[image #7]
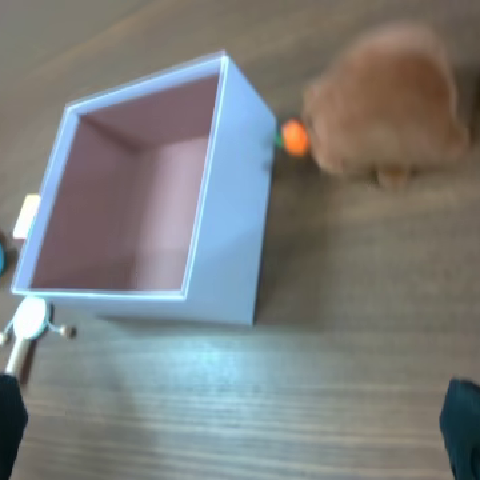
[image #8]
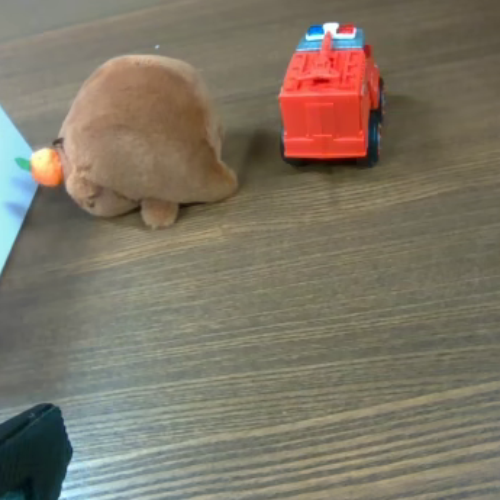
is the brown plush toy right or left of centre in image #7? right
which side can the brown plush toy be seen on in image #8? left
